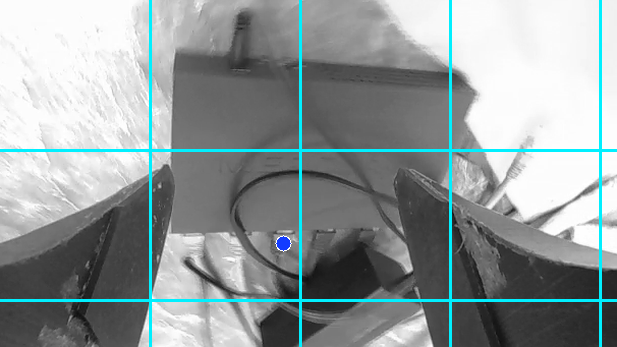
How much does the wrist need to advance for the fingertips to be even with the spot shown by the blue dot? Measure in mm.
30 mm.
